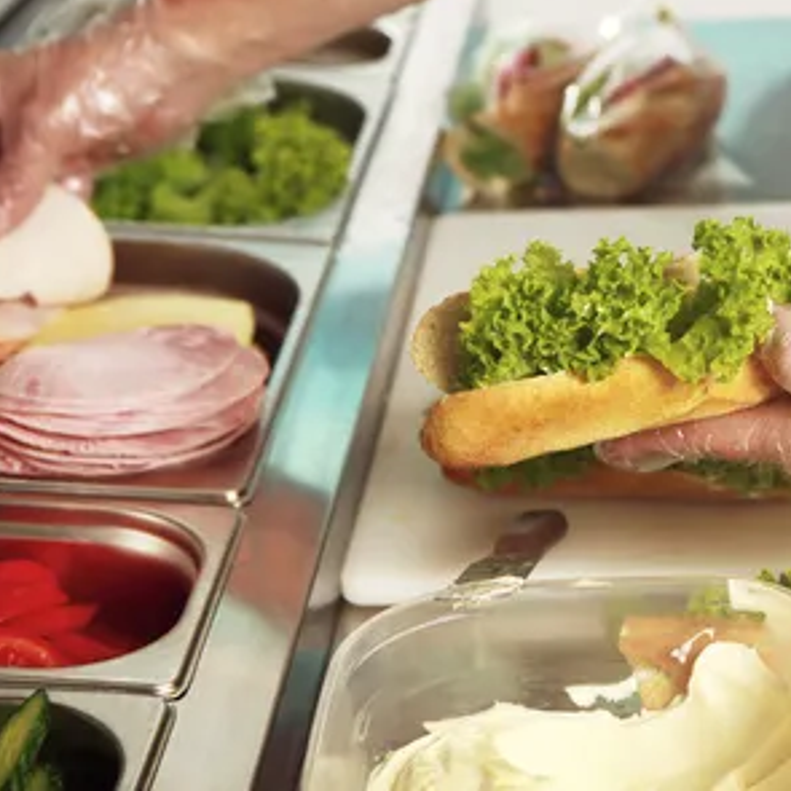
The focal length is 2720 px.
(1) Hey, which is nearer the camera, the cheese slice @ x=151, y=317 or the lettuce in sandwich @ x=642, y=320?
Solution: The lettuce in sandwich.
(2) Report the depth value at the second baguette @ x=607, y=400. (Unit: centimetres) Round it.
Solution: Approximately 106 cm.
